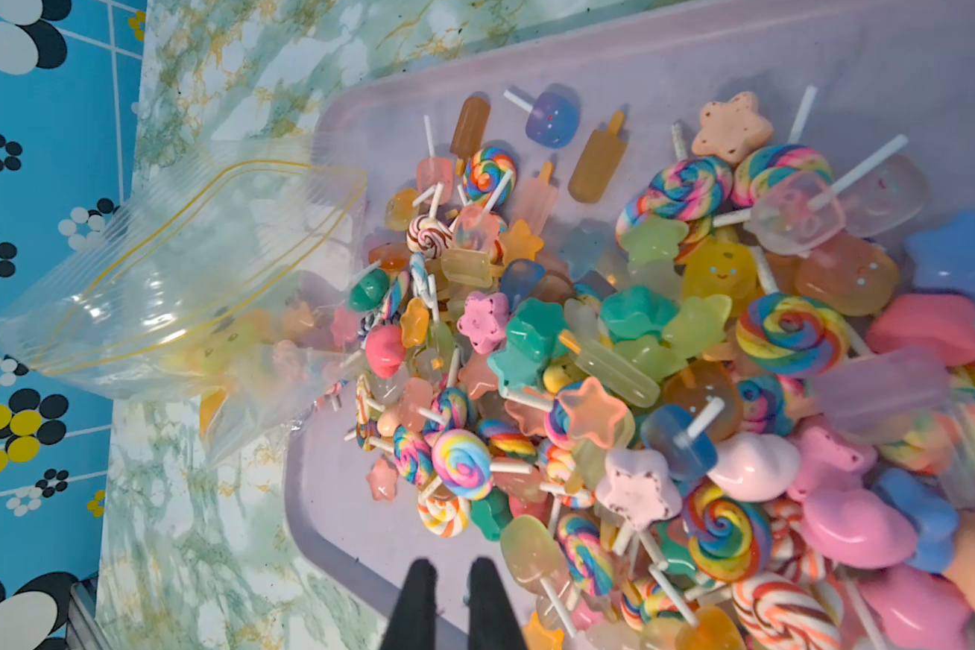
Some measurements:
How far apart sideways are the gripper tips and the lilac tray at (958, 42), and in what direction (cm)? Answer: 15.0 to the right
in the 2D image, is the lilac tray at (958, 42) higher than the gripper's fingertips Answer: yes
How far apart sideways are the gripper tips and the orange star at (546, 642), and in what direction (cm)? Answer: 4.5 to the right
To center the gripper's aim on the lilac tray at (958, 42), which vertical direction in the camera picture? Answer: up
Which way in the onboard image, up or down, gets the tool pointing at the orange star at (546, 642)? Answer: down
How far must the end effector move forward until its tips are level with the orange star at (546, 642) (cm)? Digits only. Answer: 6.7
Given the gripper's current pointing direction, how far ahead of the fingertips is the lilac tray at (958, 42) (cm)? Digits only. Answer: 9.9
